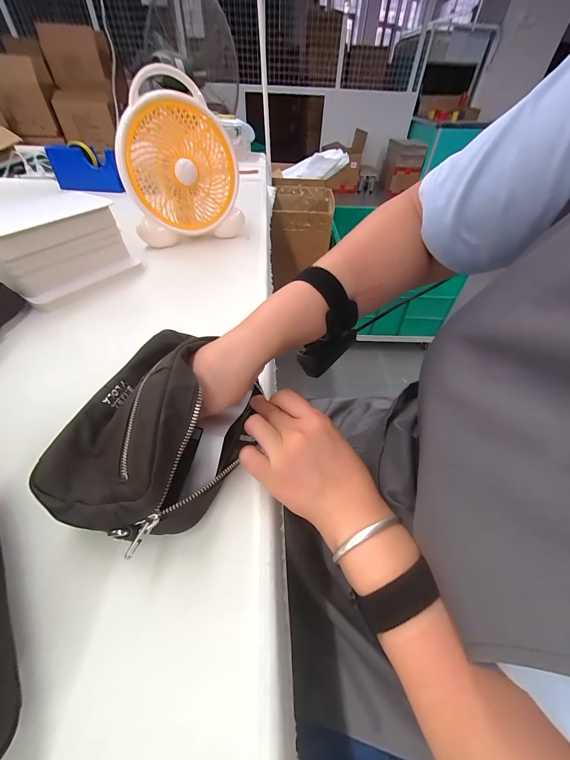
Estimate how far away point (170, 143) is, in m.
0.49
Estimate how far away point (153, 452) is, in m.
0.20
